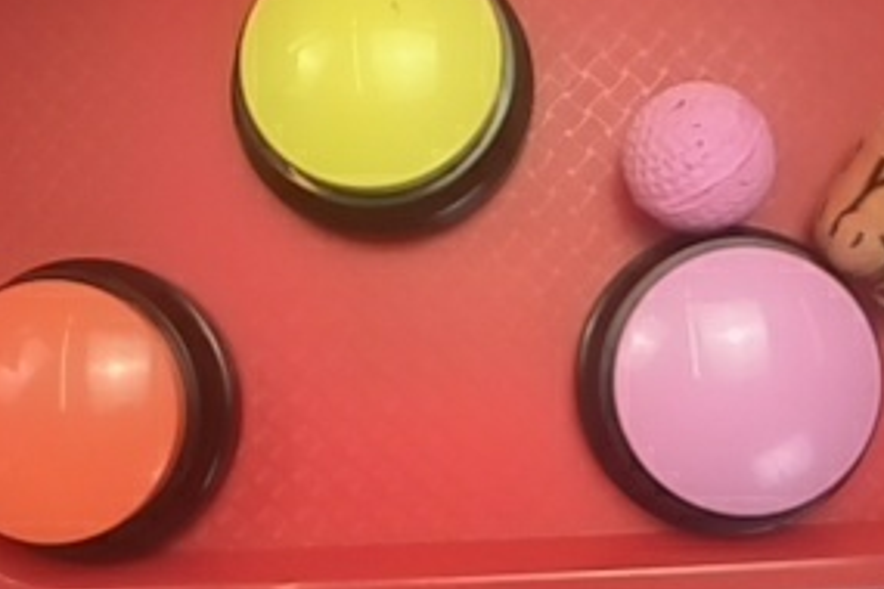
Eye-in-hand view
Which side of the frame should the arm head for if it wants to touch the pink ball: right or left?
Right.
If someone assumed the pink ball was exactly as large as the pink button @ (736,373), would they overestimate or underestimate the size of the pink ball?
Overestimate.
From a fixed spot the same distance from both, which of the pink ball or the pink button @ (736,373) would need more zoom to fill the frame?
The pink ball.
